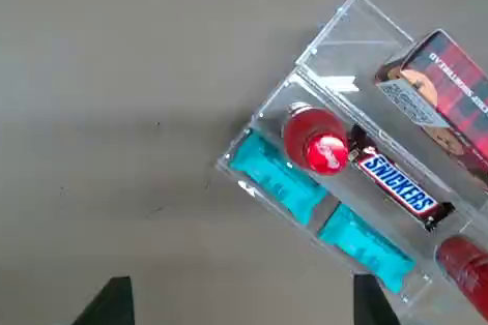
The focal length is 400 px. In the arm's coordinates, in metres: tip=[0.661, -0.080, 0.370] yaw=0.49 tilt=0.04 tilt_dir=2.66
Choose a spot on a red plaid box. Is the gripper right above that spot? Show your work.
Red plaid box: pixel (485, 137)
Spot straight below the gripper: (268, 161)
Offset right in the picture ≈ 0.155 m
Offset up in the picture ≈ 0.044 m
Picture right, in the arm's axes = (cos(yaw), sin(yaw)) = (cos(0.49), sin(0.49)) = (0.882, 0.471)
Picture up, in the arm's axes = (-sin(yaw), cos(yaw)) = (-0.471, 0.882)
Move = offset right × picture right + offset up × picture up = 0.155 × (0.882, 0.471) + 0.044 × (-0.471, 0.882) = (0.116, 0.112) m
Goal = tip + move = (0.661, -0.080) + (0.116, 0.112) = (0.777, 0.032) m
Length of the move = √(0.116² + 0.112²) = 0.161 m
Lined up (within 0.02 m)? 0.161 ≥ 0.02, so no
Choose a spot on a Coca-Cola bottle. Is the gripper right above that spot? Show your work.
Coca-Cola bottle: pixel (313, 137)
Spot straight below the gripper: (268, 161)
Offset right in the picture ≈ 0.034 m
Offset up in the picture ≈ 0.047 m
Picture right, in the arm's axes = (cos(yaw), sin(yaw)) = (cos(0.49), sin(0.49)) = (0.882, 0.471)
Picture up, in the arm's axes = (-sin(yaw), cos(yaw)) = (-0.471, 0.882)
Move = offset right × picture right + offset up × picture up = 0.034 × (0.882, 0.471) + 0.047 × (-0.471, 0.882) = (0.008, 0.057) m
Goal = tip + move = (0.661, -0.080) + (0.008, 0.057) = (0.669, -0.023) m
Length of the move = √(0.008² + 0.057²) = 0.058 m
Lined up (within 0.02 m)? 0.058 ≥ 0.02, so no
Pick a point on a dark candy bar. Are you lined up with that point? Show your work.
Dark candy bar: pixel (398, 189)
Spot straight below the gripper: (268, 161)
Offset right in the picture ≈ 0.138 m
Offset up in the picture ≈ -0.022 m
Picture right, in the arm's axes = (cos(yaw), sin(yaw)) = (cos(0.49), sin(0.49)) = (0.882, 0.471)
Picture up, in the arm's axes = (-sin(yaw), cos(yaw)) = (-0.471, 0.882)
Move = offset right × picture right + offset up × picture up = 0.138 × (0.882, 0.471) + (-0.022) × (-0.471, 0.882) = (0.132, 0.046) m
Goal = tip + move = (0.661, -0.080) + (0.132, 0.046) = (0.793, -0.034) m
Length of the move = √(0.132² + 0.046²) = 0.140 m
Lined up (within 0.02 m)? 0.140 ≥ 0.02, so no
